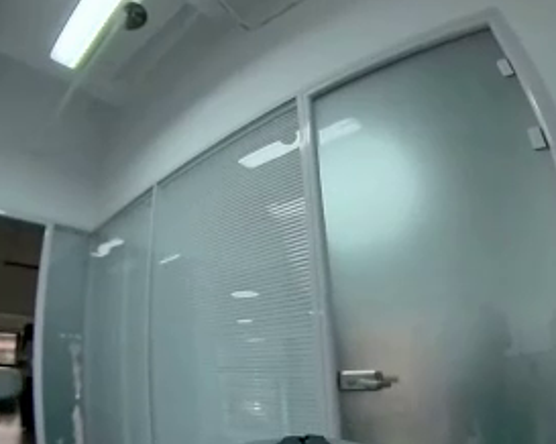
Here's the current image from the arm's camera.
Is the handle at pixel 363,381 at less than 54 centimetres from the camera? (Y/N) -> N.
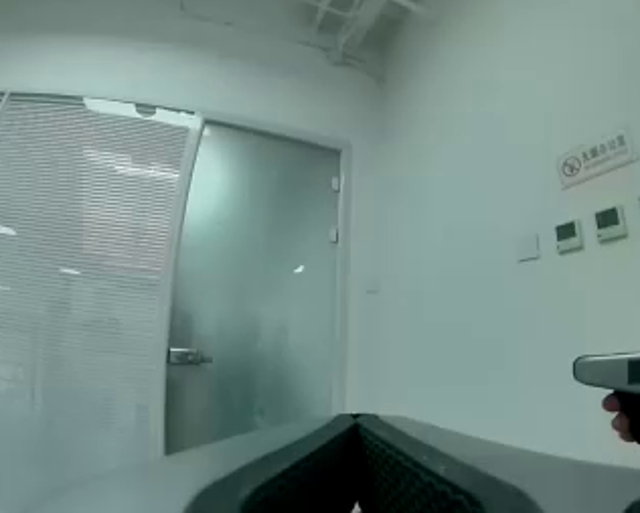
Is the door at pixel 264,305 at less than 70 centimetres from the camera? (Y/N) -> N.
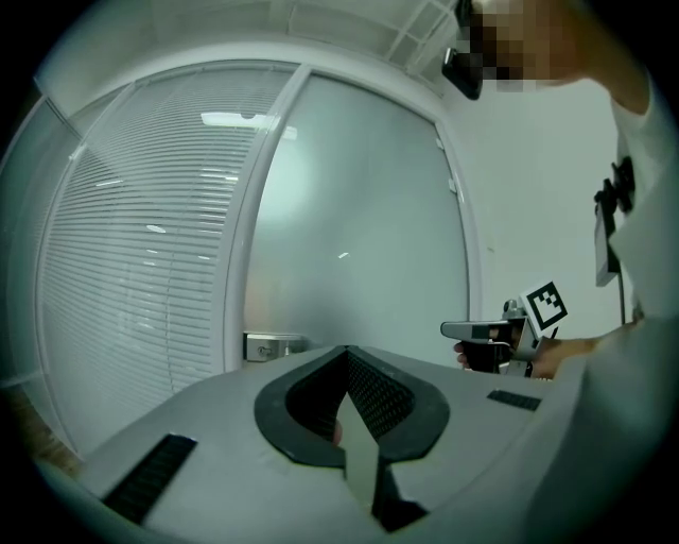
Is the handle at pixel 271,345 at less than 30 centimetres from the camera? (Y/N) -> N.
